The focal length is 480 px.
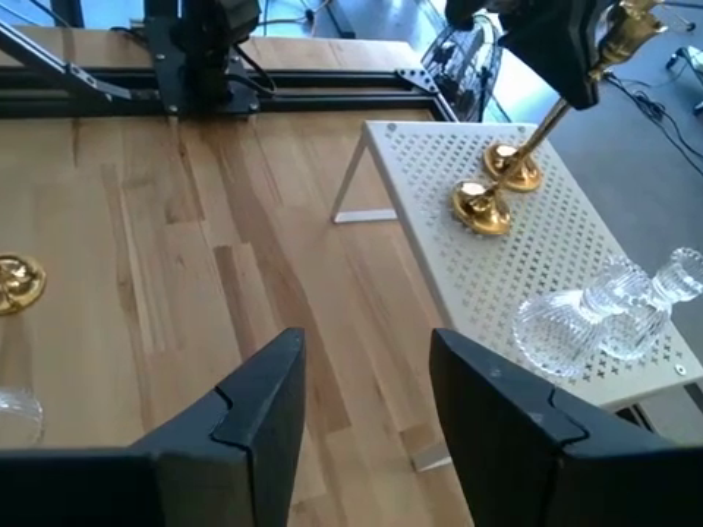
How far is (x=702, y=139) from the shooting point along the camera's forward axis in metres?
2.777

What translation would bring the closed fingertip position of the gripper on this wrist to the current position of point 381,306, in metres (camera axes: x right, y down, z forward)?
(0.028, 0.032, 0.452)

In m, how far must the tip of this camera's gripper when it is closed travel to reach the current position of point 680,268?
0.345

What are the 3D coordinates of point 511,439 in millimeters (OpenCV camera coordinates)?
(23, 26, 70)

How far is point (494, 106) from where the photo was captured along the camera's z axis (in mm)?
2419

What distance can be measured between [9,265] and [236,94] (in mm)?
360

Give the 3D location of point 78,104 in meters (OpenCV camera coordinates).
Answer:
(-0.341, -0.198, 0.578)

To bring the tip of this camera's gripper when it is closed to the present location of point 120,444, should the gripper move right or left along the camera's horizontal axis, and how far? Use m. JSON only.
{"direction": "left", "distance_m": 0.206}

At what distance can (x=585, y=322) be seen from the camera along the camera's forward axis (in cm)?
35.5

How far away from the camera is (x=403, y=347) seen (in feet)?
1.767

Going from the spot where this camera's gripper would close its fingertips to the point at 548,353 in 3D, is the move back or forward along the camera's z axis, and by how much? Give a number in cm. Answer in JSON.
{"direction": "forward", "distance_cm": 27.1}

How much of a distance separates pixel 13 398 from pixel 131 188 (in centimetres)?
26.0

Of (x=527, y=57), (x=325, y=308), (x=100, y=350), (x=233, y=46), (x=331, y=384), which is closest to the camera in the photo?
(x=527, y=57)

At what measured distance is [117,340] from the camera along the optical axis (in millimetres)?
448

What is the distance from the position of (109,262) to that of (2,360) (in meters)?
0.132

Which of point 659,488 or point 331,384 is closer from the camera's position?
point 659,488

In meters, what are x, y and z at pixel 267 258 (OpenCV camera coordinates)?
(-0.098, -0.006, 0.551)

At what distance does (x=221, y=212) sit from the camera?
56.8 cm

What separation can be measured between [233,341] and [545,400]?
17.39 inches

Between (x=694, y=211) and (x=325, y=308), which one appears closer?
(x=325, y=308)

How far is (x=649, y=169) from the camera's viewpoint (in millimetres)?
2495

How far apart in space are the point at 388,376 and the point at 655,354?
24.7 centimetres

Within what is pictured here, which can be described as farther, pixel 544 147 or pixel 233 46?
pixel 233 46

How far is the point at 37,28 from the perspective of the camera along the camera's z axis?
2.068ft

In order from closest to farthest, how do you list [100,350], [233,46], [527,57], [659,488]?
[659,488]
[527,57]
[100,350]
[233,46]

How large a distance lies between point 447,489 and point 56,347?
397mm

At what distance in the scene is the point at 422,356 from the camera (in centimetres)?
54.0
